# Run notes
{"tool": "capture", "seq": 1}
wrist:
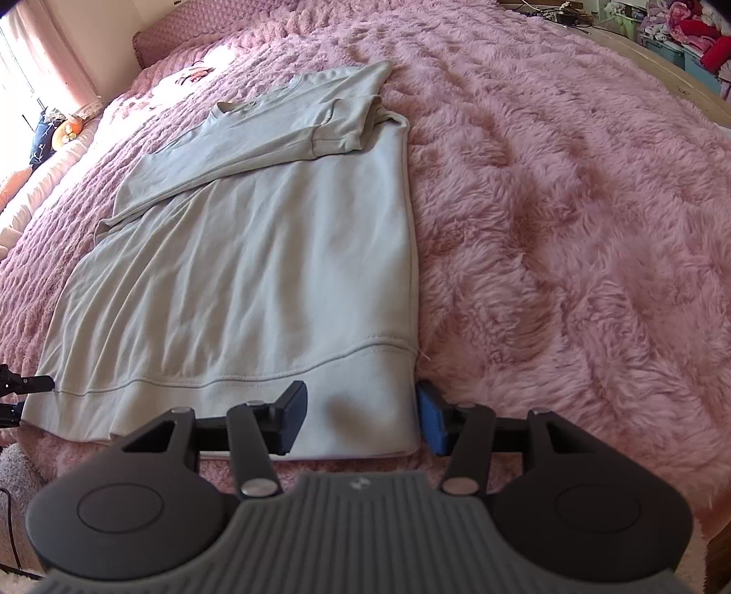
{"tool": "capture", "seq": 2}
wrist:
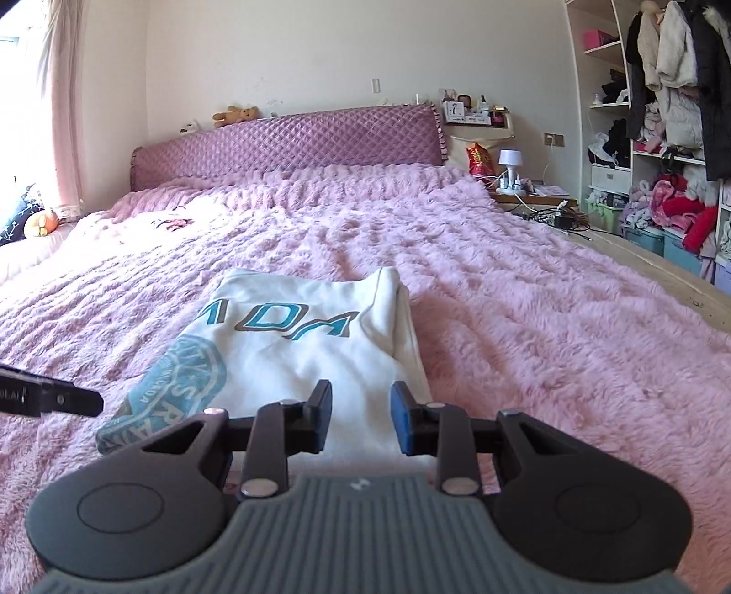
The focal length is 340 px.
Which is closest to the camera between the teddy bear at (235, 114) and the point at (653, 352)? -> the point at (653, 352)
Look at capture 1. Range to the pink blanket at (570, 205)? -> 18.5 centimeters
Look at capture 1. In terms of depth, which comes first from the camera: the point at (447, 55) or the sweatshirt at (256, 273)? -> the sweatshirt at (256, 273)
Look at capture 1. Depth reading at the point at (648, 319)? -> 12.9 centimeters
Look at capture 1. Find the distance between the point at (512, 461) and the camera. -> 11.7 centimeters
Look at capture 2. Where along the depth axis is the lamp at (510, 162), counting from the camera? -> 128.4 centimeters
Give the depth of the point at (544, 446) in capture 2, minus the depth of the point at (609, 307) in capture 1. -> -7.0 centimeters
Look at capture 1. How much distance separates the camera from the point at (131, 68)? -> 146.0 centimeters
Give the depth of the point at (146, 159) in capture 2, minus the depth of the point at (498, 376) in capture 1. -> 166.3 centimeters
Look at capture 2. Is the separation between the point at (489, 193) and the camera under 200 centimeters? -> yes
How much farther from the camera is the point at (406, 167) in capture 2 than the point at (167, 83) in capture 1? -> 54.9 centimeters
